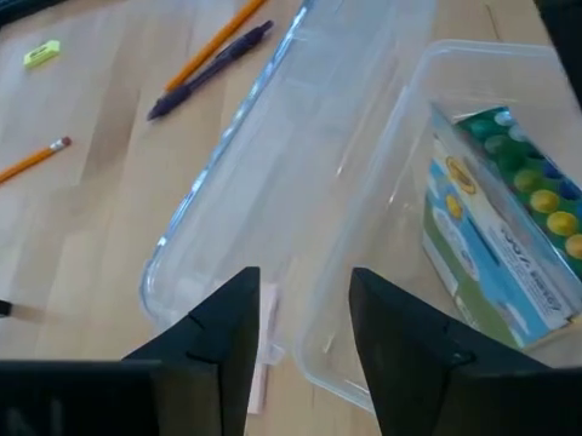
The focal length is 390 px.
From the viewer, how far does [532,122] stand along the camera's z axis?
247 mm

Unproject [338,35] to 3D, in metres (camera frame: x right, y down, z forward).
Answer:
(0.039, -0.152, 0.330)

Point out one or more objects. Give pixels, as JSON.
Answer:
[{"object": "clear lid", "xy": [241, 170]}]

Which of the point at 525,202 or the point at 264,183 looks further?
the point at 264,183

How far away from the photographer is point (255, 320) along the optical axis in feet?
0.298

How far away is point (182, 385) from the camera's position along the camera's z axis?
0.142 ft

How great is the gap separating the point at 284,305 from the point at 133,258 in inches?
5.06

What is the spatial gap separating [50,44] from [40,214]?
0.261 metres

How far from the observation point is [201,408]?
51 mm

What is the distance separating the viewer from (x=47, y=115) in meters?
0.415

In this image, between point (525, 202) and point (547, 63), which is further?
point (547, 63)

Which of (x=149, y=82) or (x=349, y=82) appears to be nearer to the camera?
(x=349, y=82)

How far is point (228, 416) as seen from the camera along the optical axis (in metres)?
0.068

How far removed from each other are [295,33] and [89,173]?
0.226 meters

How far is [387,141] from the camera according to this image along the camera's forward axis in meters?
0.271

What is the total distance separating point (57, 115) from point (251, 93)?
236mm

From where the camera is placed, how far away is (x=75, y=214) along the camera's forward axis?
33.3 cm

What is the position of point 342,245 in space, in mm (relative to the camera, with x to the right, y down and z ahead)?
(32, 17, 247)
